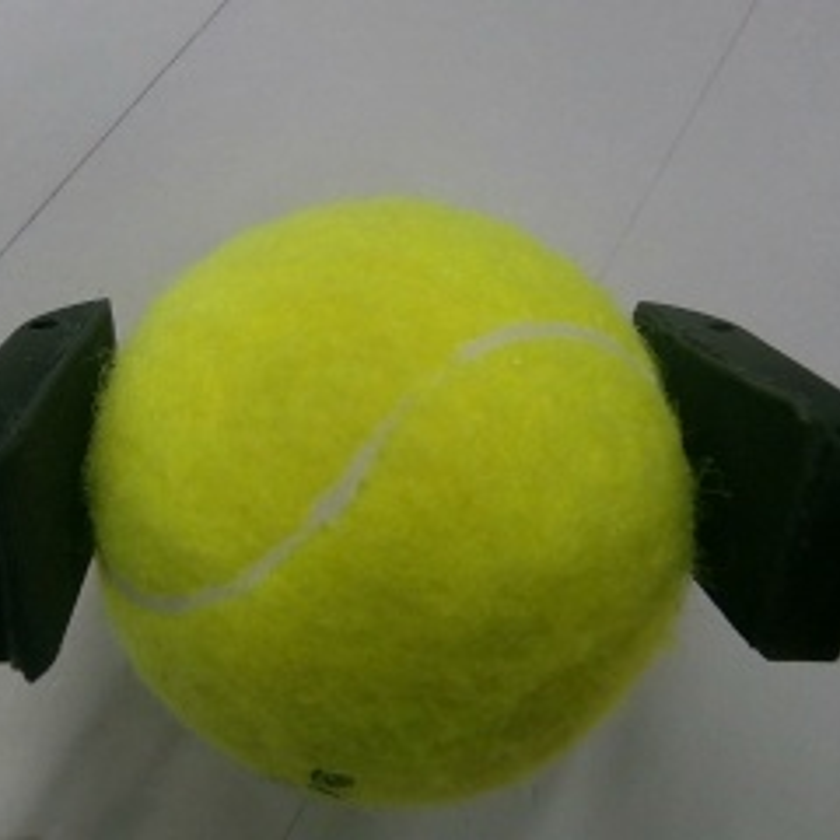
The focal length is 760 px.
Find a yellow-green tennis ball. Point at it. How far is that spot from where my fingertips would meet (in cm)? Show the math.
Where the fingertips would meet: pixel (354, 387), depth ≈ 10.8 cm
Yellow-green tennis ball: pixel (390, 495), depth ≈ 6.7 cm
Ahead = object depth - fingertip depth = 6.7 - 10.8 = -4.1 cm
Right of the fingertips ≈ 0.1 cm
Down from the fingertips ≈ 1.1 cm
Straight-line distance = sqrt(ahead^2 + right^2 + down^2) = sqrt((-4.1)^2 + 0.1^2 + 1.1^2) = 4.2 cm
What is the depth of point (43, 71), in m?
0.145
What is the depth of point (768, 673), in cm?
12.0
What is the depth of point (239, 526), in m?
0.072
